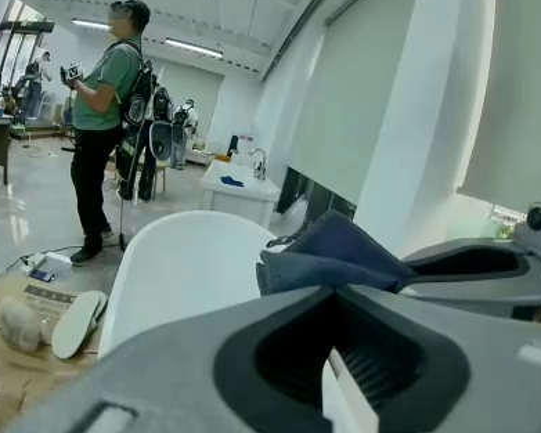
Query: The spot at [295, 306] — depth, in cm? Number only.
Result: 8.8
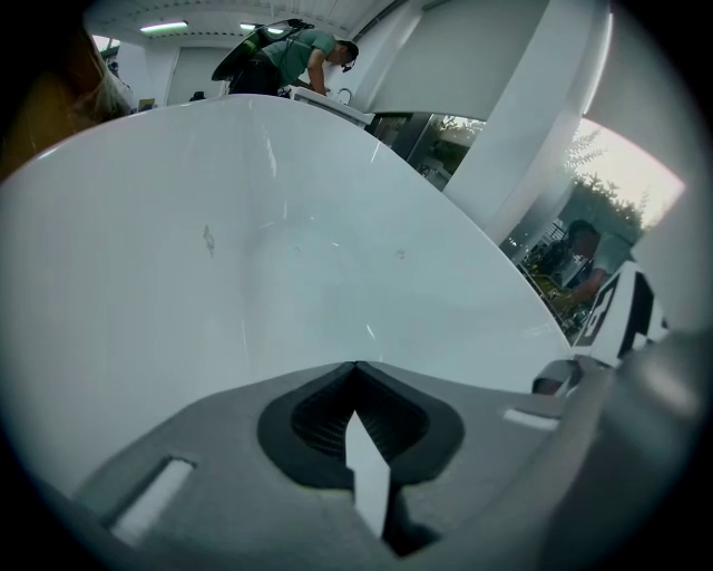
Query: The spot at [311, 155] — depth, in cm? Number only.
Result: 65.5
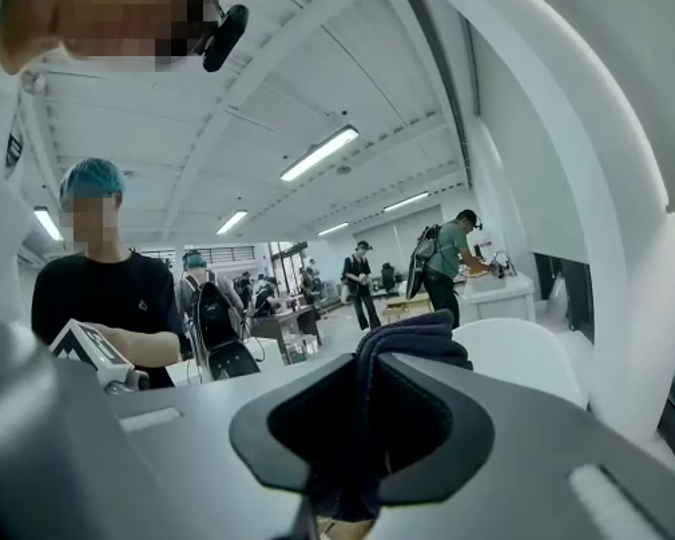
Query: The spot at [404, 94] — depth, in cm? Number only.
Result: 166.4
